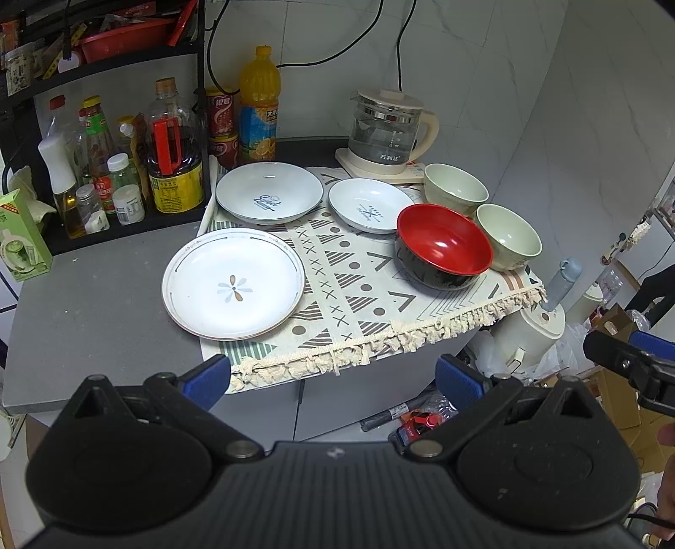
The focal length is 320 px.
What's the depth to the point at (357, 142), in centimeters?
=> roughly 64.1 centimeters
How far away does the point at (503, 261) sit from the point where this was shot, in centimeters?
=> roughly 51.2 centimeters
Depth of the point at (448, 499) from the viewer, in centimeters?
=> roughly 4.3 centimeters
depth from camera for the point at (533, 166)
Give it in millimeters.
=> roughly 982 millimeters
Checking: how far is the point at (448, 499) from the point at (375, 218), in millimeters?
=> roughly 567 millimeters
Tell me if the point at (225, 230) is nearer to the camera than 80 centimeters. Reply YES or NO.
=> YES
